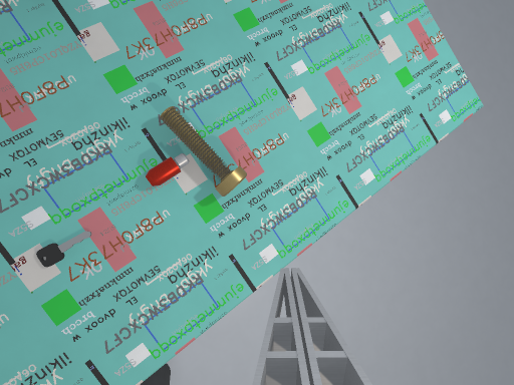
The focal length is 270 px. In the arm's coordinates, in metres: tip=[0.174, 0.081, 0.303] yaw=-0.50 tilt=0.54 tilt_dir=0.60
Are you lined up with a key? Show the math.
Key: pixel (58, 251)
Spot straight below the gripper: (217, 234)
Offset right in the picture: about -0.156 m
Offset up in the picture: about -0.010 m
Picture right, in the arm's axes = (cos(yaw), sin(yaw)) = (cos(-0.50), sin(-0.50)) = (0.878, -0.479)
Picture up, in the arm's axes = (-sin(yaw), cos(yaw)) = (0.479, 0.878)
Move = offset right * picture right + offset up * picture up = -0.156 * (0.878, -0.479) + (-0.010) * (0.479, 0.878) = (-0.142, 0.066) m
Target = tip + move = (0.174, 0.081) + (-0.142, 0.066) = (0.032, 0.147) m
Length of the move = sqrt((-0.142)^2 + 0.066^2) = 0.157 m
Lined up (within 0.02 m)? 0.157 >= 0.02, so no
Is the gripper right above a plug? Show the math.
Plug: pixel (167, 169)
Spot straight below the gripper: (217, 234)
Offset right in the picture: about -0.054 m
Offset up in the picture: about 0.071 m
Picture right, in the arm's axes = (cos(yaw), sin(yaw)) = (cos(-0.50), sin(-0.50)) = (0.878, -0.479)
Picture up, in the arm's axes = (-sin(yaw), cos(yaw)) = (0.479, 0.878)
Move = offset right * picture right + offset up * picture up = -0.054 * (0.878, -0.479) + 0.071 * (0.479, 0.878) = (-0.013, 0.088) m
Target = tip + move = (0.174, 0.081) + (-0.013, 0.088) = (0.161, 0.169) m
Length of the move = sqrt((-0.013)^2 + 0.088^2) = 0.089 m
Lined up (within 0.02 m)? 0.089 >= 0.02, so no
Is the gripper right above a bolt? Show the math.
Bolt: pixel (203, 151)
Spot straight below the gripper: (217, 234)
Offset right in the picture: about -0.018 m
Offset up in the picture: about 0.090 m
Picture right, in the arm's axes = (cos(yaw), sin(yaw)) = (cos(-0.50), sin(-0.50)) = (0.878, -0.479)
Picture up, in the arm's axes = (-sin(yaw), cos(yaw)) = (0.479, 0.878)
Move = offset right * picture right + offset up * picture up = -0.018 * (0.878, -0.479) + 0.090 * (0.479, 0.878) = (0.027, 0.088) m
Target = tip + move = (0.174, 0.081) + (0.027, 0.088) = (0.201, 0.169) m
Length of the move = sqrt(0.027^2 + 0.088^2) = 0.092 m
Lined up (within 0.02 m)? 0.092 >= 0.02, so no
